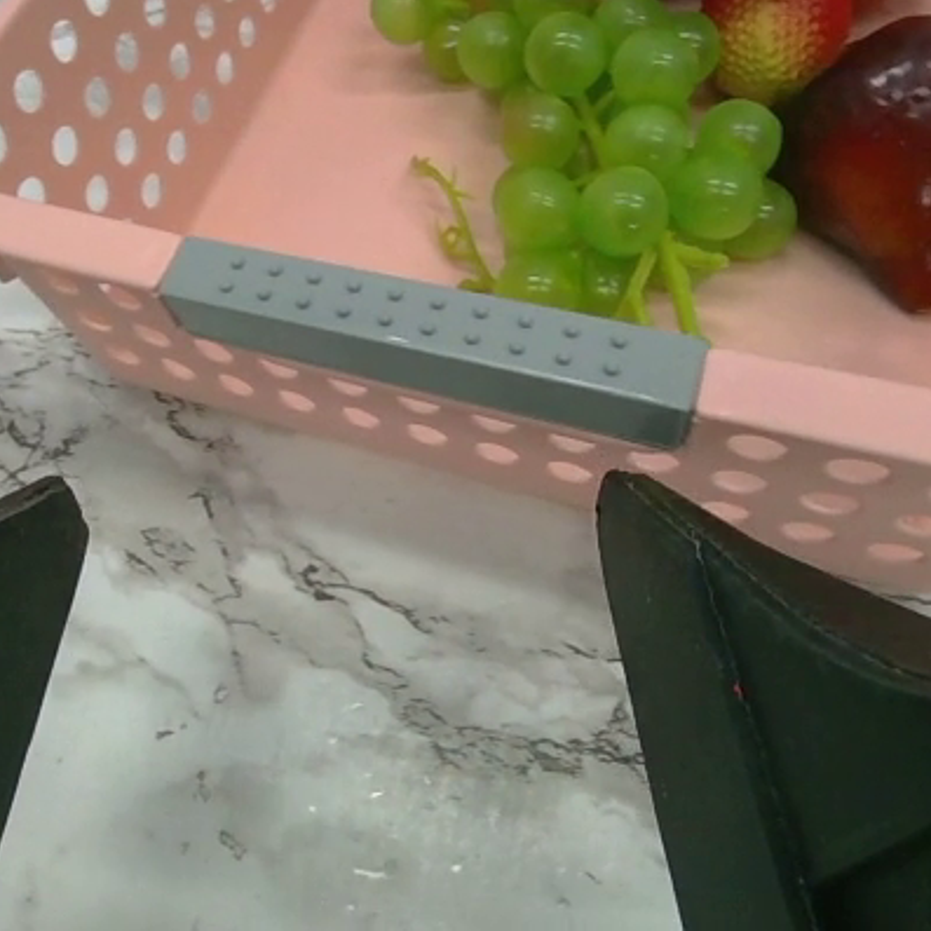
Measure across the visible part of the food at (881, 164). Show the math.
Physical size ≈ 5.2 cm
Edges: (854, 261), (924, 18)
Apparent size = √((924 - 854)² + (261 - 18)²) = 253 px
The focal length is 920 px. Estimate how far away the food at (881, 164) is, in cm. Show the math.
Distance = focal length · physical size / apparent size = 920 · 5.2 / 253 = 18.9 cm
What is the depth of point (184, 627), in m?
0.198
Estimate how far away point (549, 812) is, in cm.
17.0
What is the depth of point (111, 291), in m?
0.174
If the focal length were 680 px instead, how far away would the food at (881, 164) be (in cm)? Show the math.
Distance = focal length · physical size / apparent size = 680 · 5.2 / 253 = 14.0 cm
